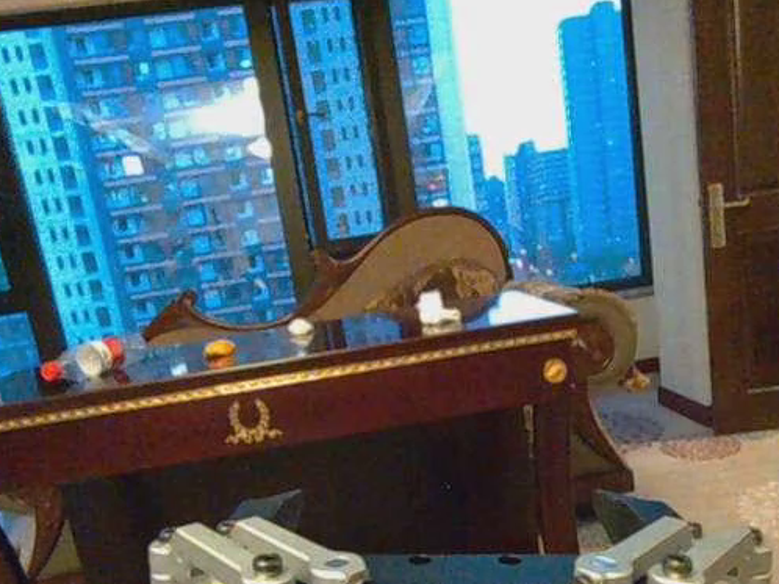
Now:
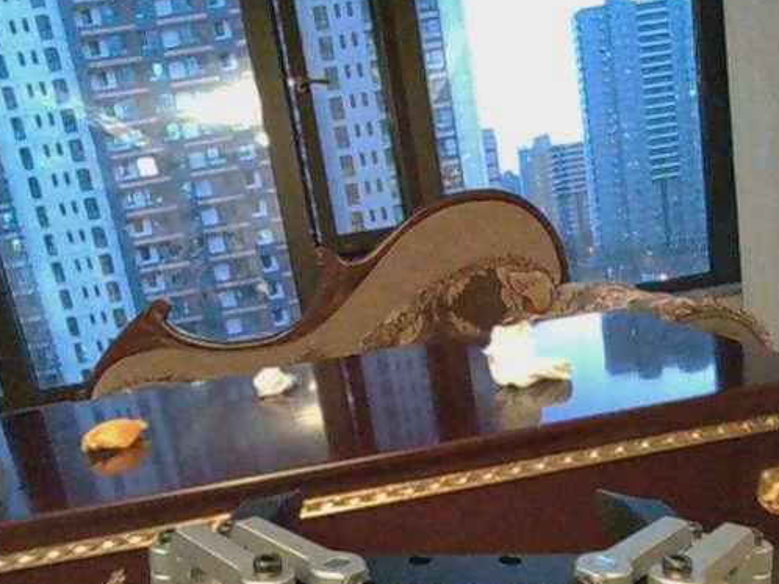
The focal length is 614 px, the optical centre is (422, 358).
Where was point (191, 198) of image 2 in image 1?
[177, 198]
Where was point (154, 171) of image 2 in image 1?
[138, 170]
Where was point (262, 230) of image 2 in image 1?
[247, 231]
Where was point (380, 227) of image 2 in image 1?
[364, 233]
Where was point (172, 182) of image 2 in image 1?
[157, 181]
